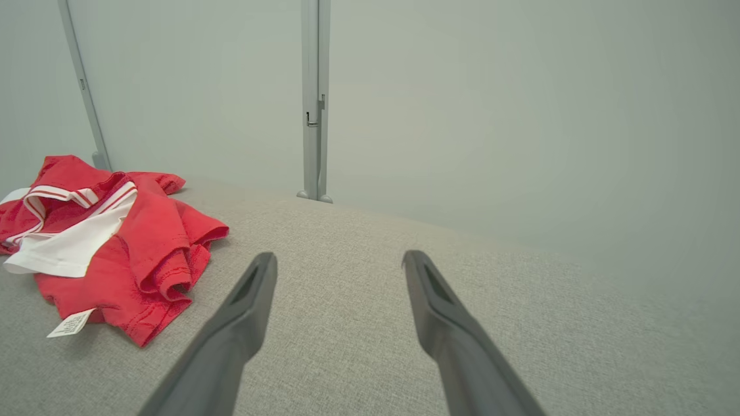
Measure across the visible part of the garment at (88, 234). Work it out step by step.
True span ~ 16.1 cm
Opposite edges: (48, 299), (127, 173)
Span in pixels = sqrt((127 - 48)**2 + (299 - 173)**2) = 149 px
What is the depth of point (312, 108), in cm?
77.3
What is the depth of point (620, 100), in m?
0.515
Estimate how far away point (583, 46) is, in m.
0.509
